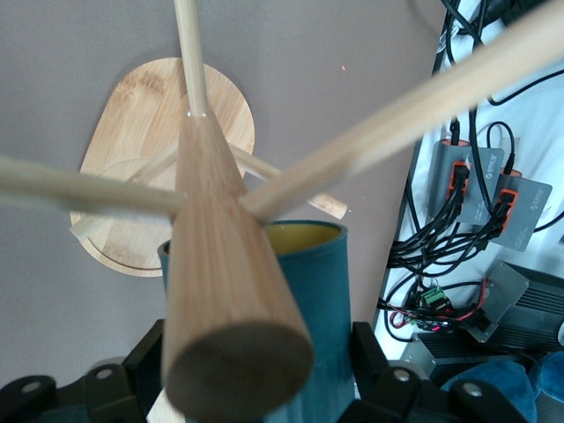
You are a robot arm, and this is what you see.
Query: What depth does the camera see the point at (92, 85) at? Reply in plain English.
Result: The depth of the point at (92, 85) is 27.8 cm.
Query: At what distance from the camera does the point at (19, 375) appear? Reply in plain English.
Result: From where the picture was taken, the point at (19, 375) is about 38.3 cm away.
Query: which one is more distant the point at (158, 172) or the point at (109, 203)
Reply in plain English.
Result: For the point at (158, 172) versus the point at (109, 203), the deeper object is the point at (158, 172).
Query: Kindly provide the distance between the point at (263, 61) and the point at (278, 189). Reply in plain English.
Result: The distance from the point at (263, 61) to the point at (278, 189) is 25.8 cm.
Query: Checking: how far is the point at (278, 189) from my camera right now? Reply in plain English.
Result: From where the picture was taken, the point at (278, 189) is about 8.2 cm away.
Query: The point at (19, 375) from the point at (92, 85), distance? Reply in plain English.
Result: Measured in 3D, the distance from the point at (19, 375) to the point at (92, 85) is 33.7 cm.
Query: What distance is there between the point at (109, 203) and the point at (158, 172)? Reply in plain English.
Result: The point at (109, 203) and the point at (158, 172) sit about 24.5 cm from each other.
Query: Find the depth of the point at (263, 61). Reply in plain English.
Result: Along the camera's viewing axis, the point at (263, 61) is 30.3 cm out.
